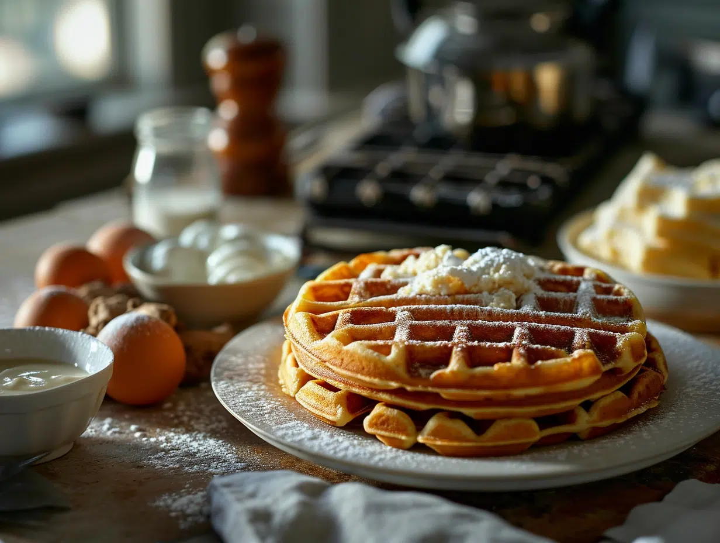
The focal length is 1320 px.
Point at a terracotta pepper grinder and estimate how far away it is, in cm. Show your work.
Position in the image: (247, 112)
Opposite edges: (239, 28), (255, 194)
Size in the image = sqrt((255 - 239)^2 + (194 - 28)^2) = 167 px
Real size ≈ 14.3 cm
Distance = focal length * real size / size in the image = 1320 * 14.3 / 167 = 113.0 cm
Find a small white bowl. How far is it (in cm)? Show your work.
Position in the image: (217, 295)
Opposite edges: (142, 294), (291, 275)
Size in the image = sqrt((291 - 142)^2 + (294 - 275)^2) = 150 px
Real size ≈ 9.5 cm
Distance = focal length * real size / size in the image = 1320 * 9.5 / 150 = 83.6 cm
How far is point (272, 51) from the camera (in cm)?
110.6
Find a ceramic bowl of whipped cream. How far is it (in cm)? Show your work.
Position in the image: (214, 271)
Opposite edges: (130, 277), (297, 265)
Size in the image = sqrt((297 - 130)^2 + (277 - 265)^2) = 167 px
Real size ≈ 10.7 cm
Distance = focal length * real size / size in the image = 1320 * 10.7 / 167 = 84.6 cm
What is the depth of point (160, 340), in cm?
73.5
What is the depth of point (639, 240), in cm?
84.7
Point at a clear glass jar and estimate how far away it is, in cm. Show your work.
Position in the image: (174, 171)
Opposite edges: (170, 236), (179, 107)
Size in the image = sqrt((179 - 170)^2 + (236 - 107)^2) = 129 px
Real size ≈ 9.8 cm
Distance = focal length * real size / size in the image = 1320 * 9.8 / 129 = 100.3 cm
